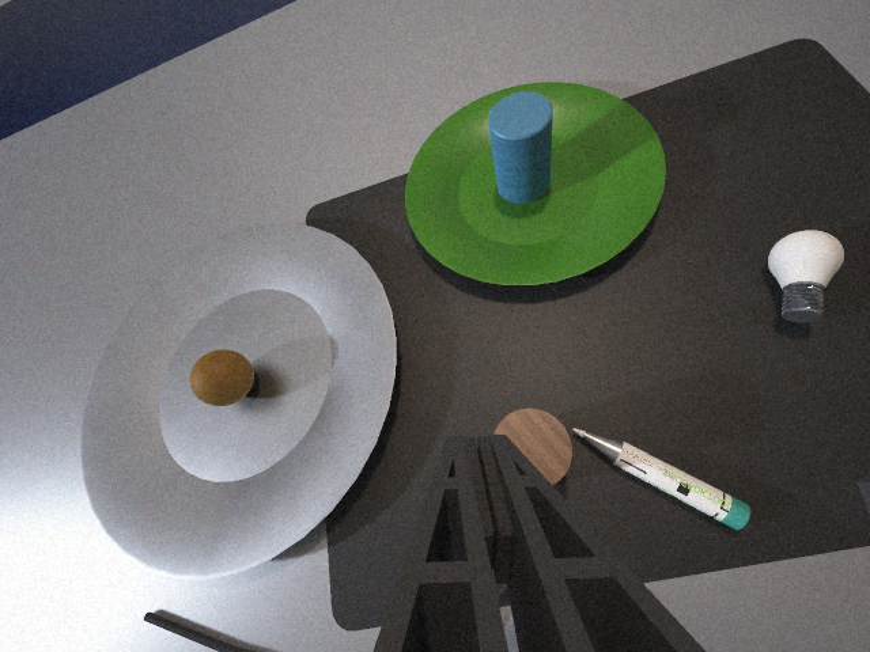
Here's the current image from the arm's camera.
1. Is the cylinder near (x=540, y=440) within a radius of 2 inches around the gripper fingertips?
no
2. Where's the plate near (x=549, y=227) relative to you, gripper frame, all three ways? Measure in inches.
3.1 inches right, 1.2 inches up, 8.4 inches forward
3. Compute the lateral displacement of the bulb from the center of the fingertips. Measure in inches.
7.6 inches right
4. State the lateral offset of the plate near (x=258, y=448) with respect to the gripper tips. Measure in inches.
5.0 inches left
5. How far must the end effector travel sideways and vertically to aim directly at the marker? Measure in inches.
4.5 inches right, 3.3 inches down
6. How far in front of the tool tip does the marker sit along the gripper's axis, ignoring sideways offset? Measure in inches.
3.5 inches
